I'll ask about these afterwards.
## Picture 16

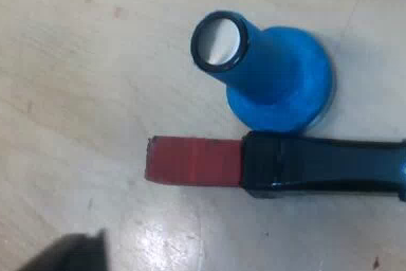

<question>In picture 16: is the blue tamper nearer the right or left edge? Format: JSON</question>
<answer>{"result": "right"}</answer>
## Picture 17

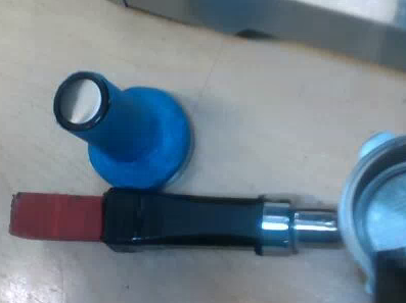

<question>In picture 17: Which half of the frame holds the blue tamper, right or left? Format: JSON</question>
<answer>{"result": "left"}</answer>
